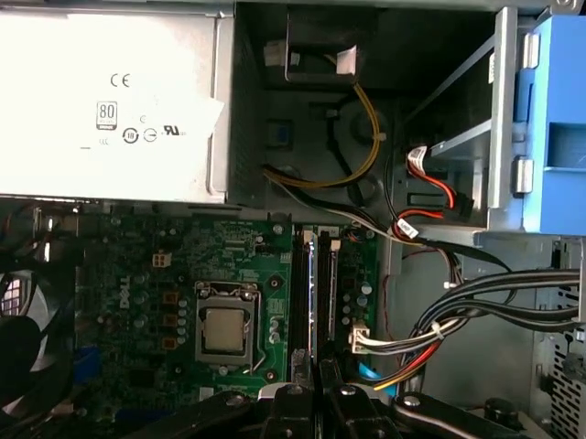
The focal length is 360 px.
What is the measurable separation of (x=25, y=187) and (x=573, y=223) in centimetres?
21.8

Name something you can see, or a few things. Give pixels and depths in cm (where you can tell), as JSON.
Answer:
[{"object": "bundled cables", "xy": [477, 303]}, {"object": "motherboard", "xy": [156, 275], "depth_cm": 29.3}, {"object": "processor socket", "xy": [222, 330], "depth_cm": 28.6}]

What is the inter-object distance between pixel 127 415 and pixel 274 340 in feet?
0.44

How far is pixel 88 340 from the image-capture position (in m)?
0.29

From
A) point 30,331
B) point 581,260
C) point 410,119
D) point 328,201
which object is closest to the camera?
point 581,260

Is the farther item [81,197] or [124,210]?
[124,210]

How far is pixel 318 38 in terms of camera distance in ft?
0.49

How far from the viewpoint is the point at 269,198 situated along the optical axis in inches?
11.80

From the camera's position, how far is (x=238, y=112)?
16.4 cm

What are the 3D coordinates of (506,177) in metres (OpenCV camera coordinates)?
(0.083, -0.018, 0.139)

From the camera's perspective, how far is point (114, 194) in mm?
150

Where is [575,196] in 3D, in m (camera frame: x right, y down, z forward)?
(0.105, -0.011, 0.133)

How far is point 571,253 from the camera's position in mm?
281

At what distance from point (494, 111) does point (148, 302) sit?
10.62 inches

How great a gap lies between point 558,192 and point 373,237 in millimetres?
160

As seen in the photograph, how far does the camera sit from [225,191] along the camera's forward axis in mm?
149

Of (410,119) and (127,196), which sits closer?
(127,196)

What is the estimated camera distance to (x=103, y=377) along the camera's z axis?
0.29 meters
